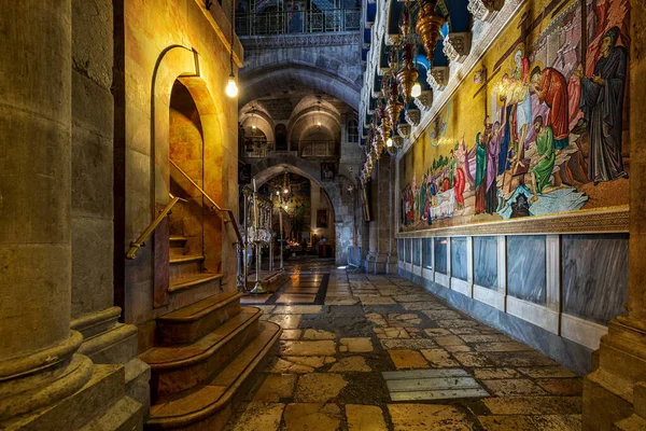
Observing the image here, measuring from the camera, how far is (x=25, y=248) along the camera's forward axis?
1.23 metres

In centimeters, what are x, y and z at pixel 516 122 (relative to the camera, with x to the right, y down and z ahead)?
(248, -120, 417)

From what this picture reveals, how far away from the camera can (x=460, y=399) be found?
262 centimetres

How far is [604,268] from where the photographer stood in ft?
9.32

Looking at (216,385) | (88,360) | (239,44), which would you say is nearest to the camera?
(88,360)

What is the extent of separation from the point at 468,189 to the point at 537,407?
12.7 ft

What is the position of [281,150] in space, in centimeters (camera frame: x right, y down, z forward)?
(-251, -395, 1969)

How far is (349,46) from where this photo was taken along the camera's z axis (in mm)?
13453

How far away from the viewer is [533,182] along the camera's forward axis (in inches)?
149

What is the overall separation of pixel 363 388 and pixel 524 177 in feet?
10.2

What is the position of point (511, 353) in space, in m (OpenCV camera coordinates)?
(2.11, 1.54, 3.62)

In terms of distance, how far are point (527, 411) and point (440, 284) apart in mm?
4893

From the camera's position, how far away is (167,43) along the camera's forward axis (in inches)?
117

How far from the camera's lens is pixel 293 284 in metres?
9.47

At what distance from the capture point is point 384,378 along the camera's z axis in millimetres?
3018

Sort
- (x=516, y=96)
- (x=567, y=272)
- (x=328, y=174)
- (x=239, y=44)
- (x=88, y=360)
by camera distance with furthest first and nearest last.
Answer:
(x=328, y=174) → (x=239, y=44) → (x=516, y=96) → (x=567, y=272) → (x=88, y=360)

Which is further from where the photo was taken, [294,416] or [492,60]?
[492,60]

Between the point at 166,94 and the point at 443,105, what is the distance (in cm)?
592

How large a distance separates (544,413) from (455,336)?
192 cm

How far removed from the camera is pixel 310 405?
2.54 meters

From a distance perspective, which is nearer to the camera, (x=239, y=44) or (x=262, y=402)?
(x=262, y=402)

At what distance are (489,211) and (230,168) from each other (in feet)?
12.8

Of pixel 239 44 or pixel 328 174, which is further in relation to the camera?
pixel 328 174
